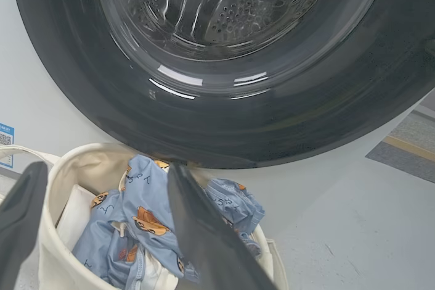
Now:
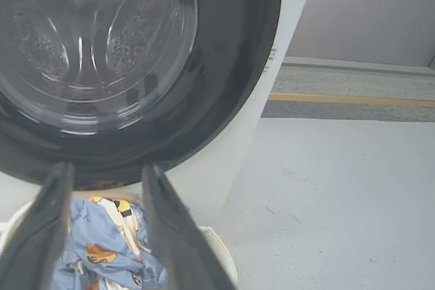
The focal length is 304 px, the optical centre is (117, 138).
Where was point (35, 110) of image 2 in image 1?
[130, 45]
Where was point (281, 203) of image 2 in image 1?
[343, 246]
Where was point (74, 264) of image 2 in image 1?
[116, 223]
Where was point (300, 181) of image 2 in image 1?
[370, 230]
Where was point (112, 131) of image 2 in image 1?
[207, 96]
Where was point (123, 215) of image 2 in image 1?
hidden
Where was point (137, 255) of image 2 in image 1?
hidden
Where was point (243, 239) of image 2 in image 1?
[291, 268]
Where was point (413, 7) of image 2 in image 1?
out of view
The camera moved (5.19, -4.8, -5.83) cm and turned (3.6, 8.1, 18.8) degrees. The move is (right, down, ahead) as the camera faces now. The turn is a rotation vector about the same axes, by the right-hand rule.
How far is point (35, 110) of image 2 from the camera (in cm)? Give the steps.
In image 1: (130, 45)
Lens distortion: small
Corrected for the turn = (130, 45) rotated by (-3.6, -8.1, -18.8) degrees = (60, 72)
Parallax in y = 72 - 110 = -38 px
Pixels from centre = 72 - 138 = -66 px
Depth = (focal length * move down - pixels from centre * move ahead) / parallax = (304 * (-4.8) - (-66) * (-5.83)) / (-38) = (-1459.2 - 384.78) / (-38) = -1843.98 / (-38) = 48.5 cm
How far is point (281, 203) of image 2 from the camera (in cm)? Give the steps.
In image 1: (343, 246)
Lens distortion: too large to triangulate
Depth: about 88.0 cm
